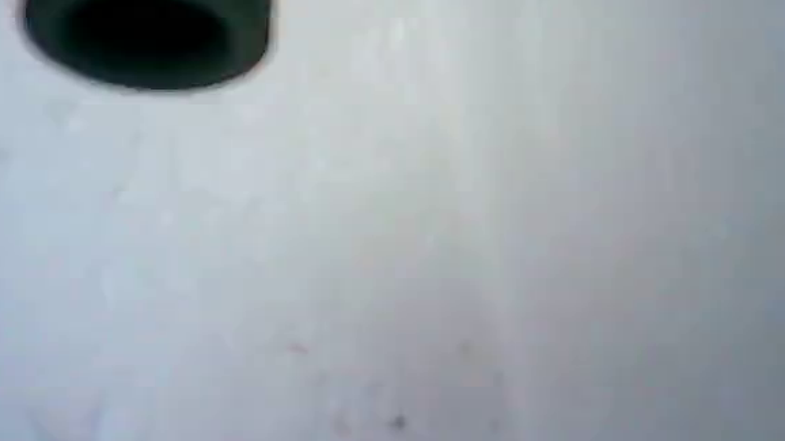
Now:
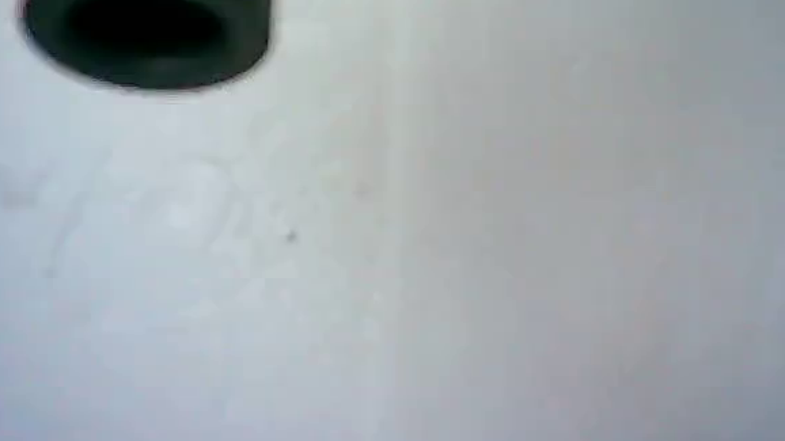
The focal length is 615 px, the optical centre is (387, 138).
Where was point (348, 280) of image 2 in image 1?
[333, 207]
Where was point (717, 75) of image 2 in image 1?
out of view
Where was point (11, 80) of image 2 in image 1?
out of view
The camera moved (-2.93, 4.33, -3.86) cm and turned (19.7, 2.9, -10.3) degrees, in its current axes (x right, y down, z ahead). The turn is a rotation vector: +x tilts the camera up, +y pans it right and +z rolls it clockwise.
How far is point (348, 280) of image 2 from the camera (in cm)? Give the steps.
In image 1: (333, 207)
Lens distortion: small
Corrected for the turn = (333, 207) rotated by (-19.7, -2.9, 10.3) degrees = (261, 424)
Disparity in y = 424 − 280 = 144 px
Pixels from centre = 424 − 138 = 286 px
Depth = (focal length × move down − pixels from centre × move ahead) / disparity = (615 × 4.33 − 286 × (-3.86)) / 144 = (2662.95 − (-1103.96)) / 144 = 3766.91 / 144 = 26.2 cm
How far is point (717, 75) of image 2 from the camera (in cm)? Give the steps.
In image 1: out of view, so can't triangulate
Estimated depth ≈ 28.6 cm
